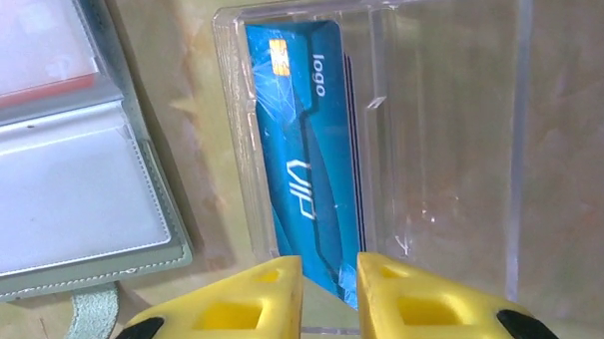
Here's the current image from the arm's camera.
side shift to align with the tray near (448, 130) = right by 4.9 centimeters
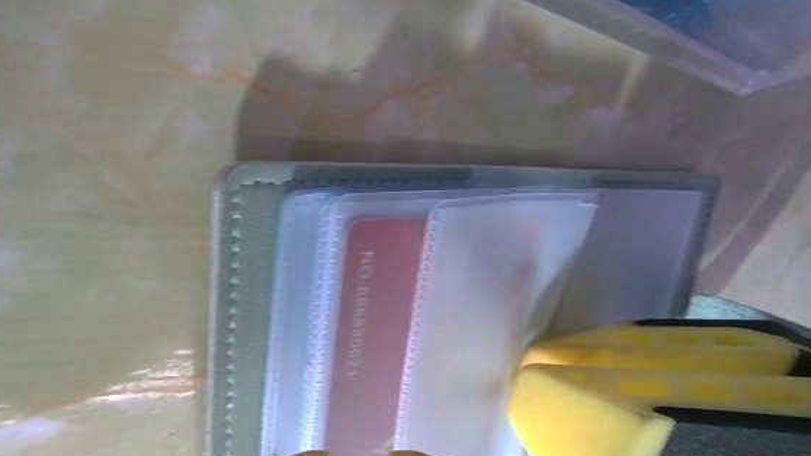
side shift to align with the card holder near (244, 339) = left by 2.3 centimeters
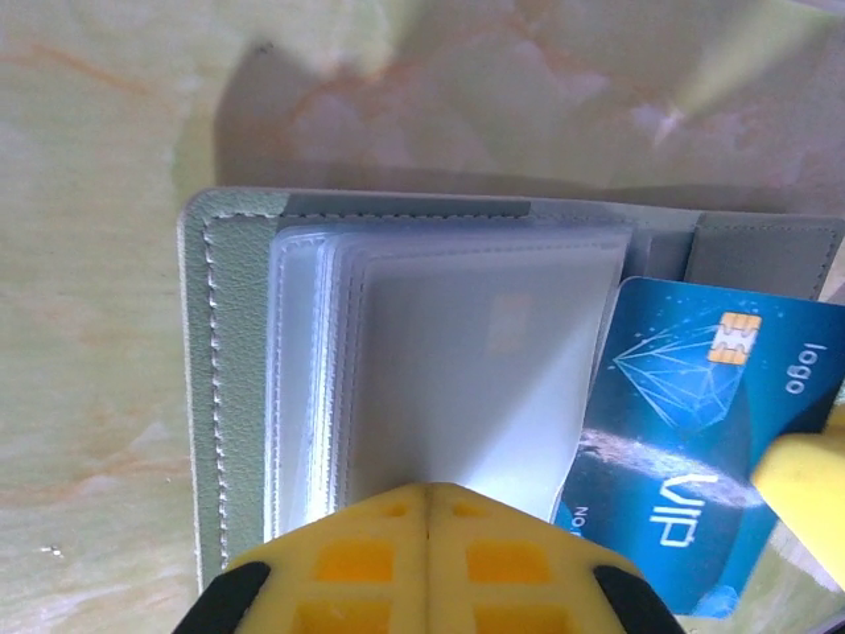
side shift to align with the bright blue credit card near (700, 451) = right by 6.1 centimeters
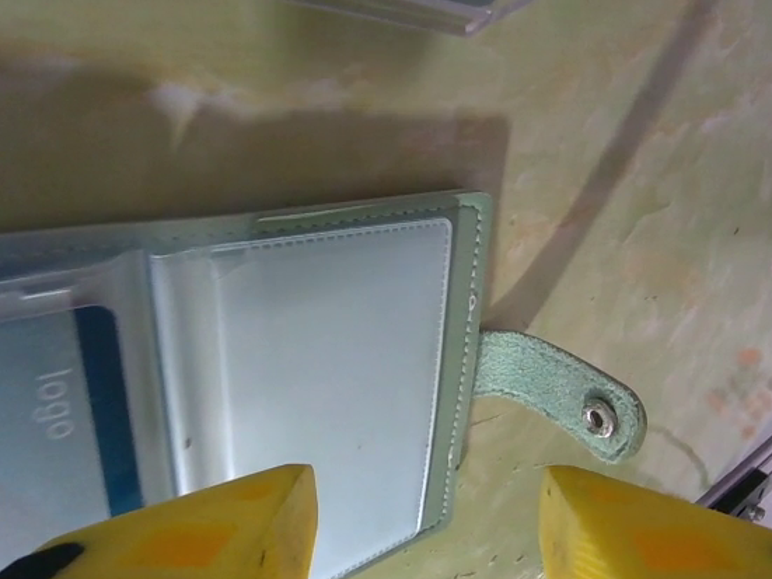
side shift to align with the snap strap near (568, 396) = right by 3.7 centimeters
